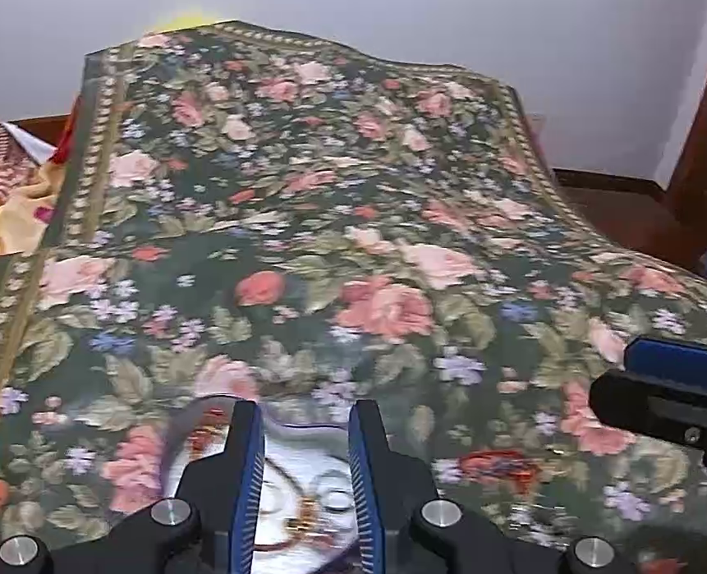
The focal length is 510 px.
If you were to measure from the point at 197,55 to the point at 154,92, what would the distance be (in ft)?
0.379

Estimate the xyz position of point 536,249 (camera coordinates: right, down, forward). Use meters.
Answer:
(0.190, -0.039, 0.498)

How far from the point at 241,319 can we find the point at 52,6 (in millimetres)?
1397

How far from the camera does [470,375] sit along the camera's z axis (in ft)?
0.938

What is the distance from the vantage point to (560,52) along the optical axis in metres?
1.609

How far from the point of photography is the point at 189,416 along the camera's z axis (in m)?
0.214

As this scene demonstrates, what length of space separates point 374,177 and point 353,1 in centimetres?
112.6

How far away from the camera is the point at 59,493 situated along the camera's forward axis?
0.194 metres

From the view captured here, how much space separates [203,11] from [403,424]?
4.584 feet

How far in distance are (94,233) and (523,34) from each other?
63.35 inches

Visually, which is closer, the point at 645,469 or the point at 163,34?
the point at 645,469

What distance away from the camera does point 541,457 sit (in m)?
0.271

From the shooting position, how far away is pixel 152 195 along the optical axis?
1.622 feet

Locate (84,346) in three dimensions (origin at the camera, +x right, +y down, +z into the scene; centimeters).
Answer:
(-15.5, 3.4, 26.2)

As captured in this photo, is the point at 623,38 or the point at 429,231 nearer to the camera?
the point at 429,231

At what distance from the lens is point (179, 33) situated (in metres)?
0.665

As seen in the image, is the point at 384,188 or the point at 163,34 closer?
the point at 384,188

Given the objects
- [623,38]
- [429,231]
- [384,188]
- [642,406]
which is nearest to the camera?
[642,406]

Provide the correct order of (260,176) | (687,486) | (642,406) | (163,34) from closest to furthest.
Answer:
(642,406) < (687,486) < (260,176) < (163,34)

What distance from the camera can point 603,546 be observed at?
0.225 feet

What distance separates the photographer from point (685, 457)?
0.248m

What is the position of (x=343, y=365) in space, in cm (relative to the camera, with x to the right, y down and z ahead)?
(-0.5, 4.3, 27.8)

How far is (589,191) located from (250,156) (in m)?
1.896
